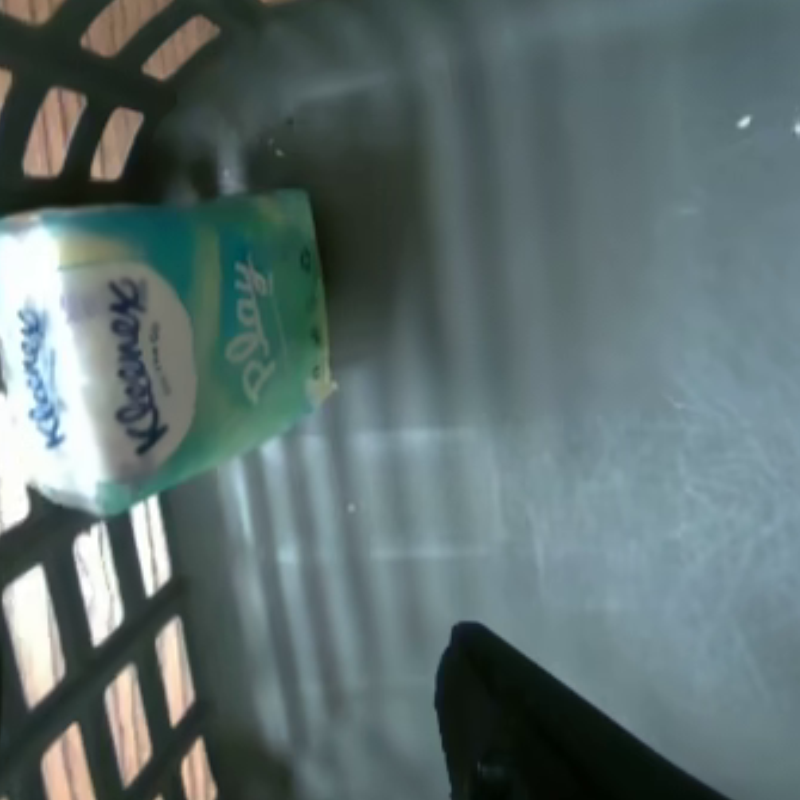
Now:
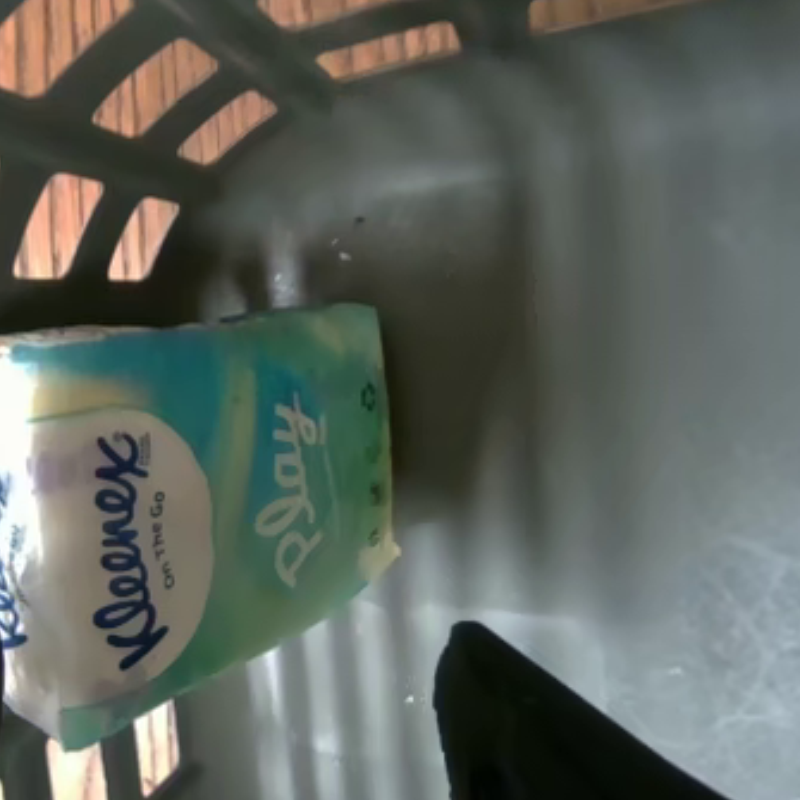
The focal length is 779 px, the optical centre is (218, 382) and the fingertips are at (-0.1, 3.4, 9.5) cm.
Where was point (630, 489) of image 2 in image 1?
[508, 322]
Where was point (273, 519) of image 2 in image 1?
[238, 349]
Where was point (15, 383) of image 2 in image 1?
[45, 242]
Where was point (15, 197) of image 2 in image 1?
[24, 107]
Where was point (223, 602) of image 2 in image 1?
[206, 411]
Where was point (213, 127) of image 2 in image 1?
[170, 47]
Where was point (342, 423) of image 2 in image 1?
[286, 280]
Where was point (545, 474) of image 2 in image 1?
[444, 317]
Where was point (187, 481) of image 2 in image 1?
[175, 316]
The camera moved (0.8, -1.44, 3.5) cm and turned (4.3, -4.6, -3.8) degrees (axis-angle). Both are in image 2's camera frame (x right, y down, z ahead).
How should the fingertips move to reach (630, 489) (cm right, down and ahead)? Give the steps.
In image 1: (508, 322)
Lens distortion: small
Corrected for the turn = (508, 322) rotated by (-4.3, 4.6, 3.8) degrees = (582, 402)
Disparity in y = 402 - 489 = -87 px
Pixels from centre = 402 - 382 = 20 px
Depth = (focal length · move down - pixels from centre · move ahead) / disparity = (779 · (-1.44) - 20 · 3.5) / (-87) = (-1121.76 - 70) / (-87) = -1191.76 / (-87) = 13.7 cm
Right of the camera = (x - centre x) · depth / focal length = (630 - 218) · 13.7 / 779 = 7.2 cm
Down from the camera = (y - centre y) · depth / focal length = (489 - 382) · 13.7 / 779 = 1.9 cm
Offset = (right, down, depth) - fingertips = (7.2, 1.9, 13.7) - (-0.1, 3.4, 9.5) = (7.3, -1.5, 4.2) cm
Between the fingers? no
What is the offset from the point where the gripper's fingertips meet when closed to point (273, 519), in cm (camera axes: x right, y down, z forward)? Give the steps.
In image 1: (238, 349)
Lens distortion: small
Corrected for the turn = (238, 349) rotated by (-4.3, 4.6, 3.8) degrees = (301, 411)
Disparity in y = 411 - 519 = -108 px
Pixels from centre = 411 - 382 = 29 px
Depth = (focal length · move down - pixels from centre · move ahead) / disparity = (779 · (-1.44) - 29 · 3.5) / (-108) = (-1121.76 - 101.5) / (-108) = -1223.26 / (-108) = 11.3 cm
Right of the camera = (x - centre x) · depth / focal length = (273 - 218) · 11.3 / 779 = 0.8 cm
Down from the camera = (y - centre y) · depth / focal length = (519 - 382) · 11.3 / 779 = 2.0 cm
Offset = (right, down, depth) - fingertips = (0.8, 2.0, 11.3) - (-0.1, 3.4, 9.5) = (0.9, -1.4, 1.8) cm
Between the fingers? no
